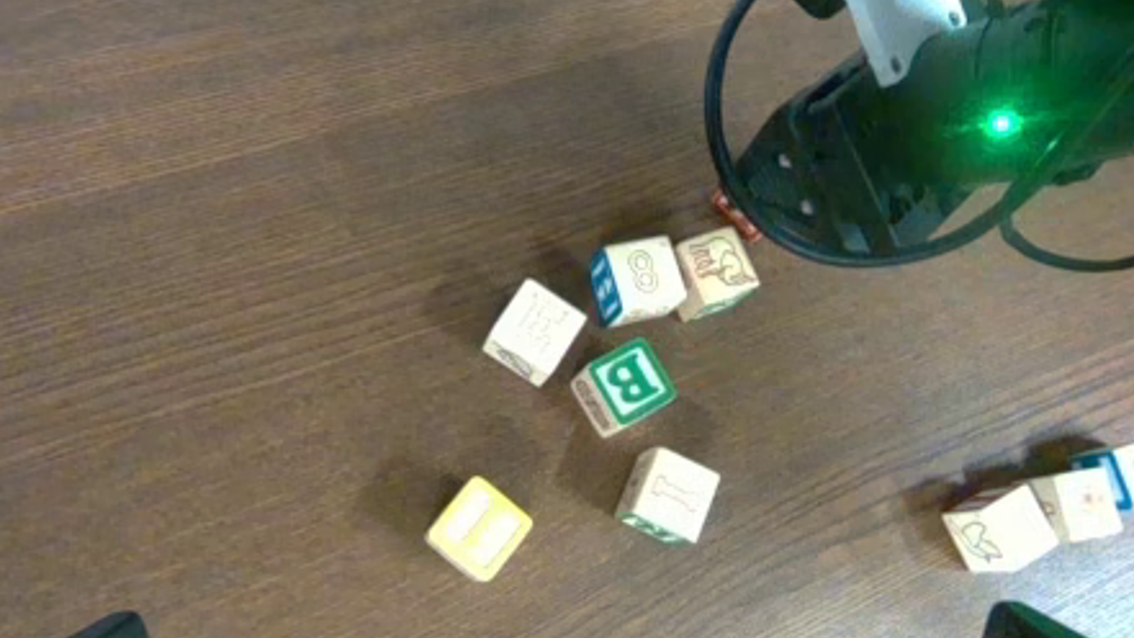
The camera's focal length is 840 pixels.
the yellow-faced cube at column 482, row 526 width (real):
3.1 cm.
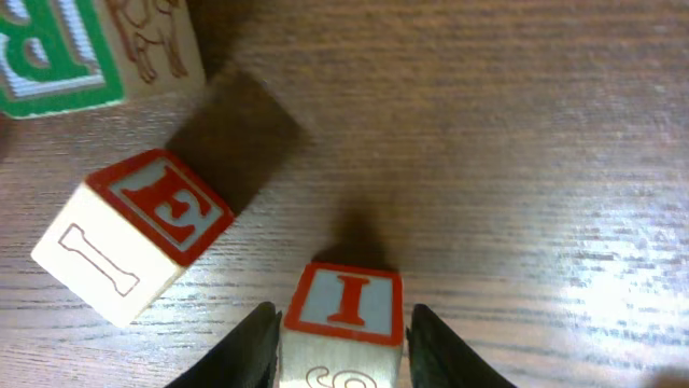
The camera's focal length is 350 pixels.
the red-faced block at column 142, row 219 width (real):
2.9 cm.
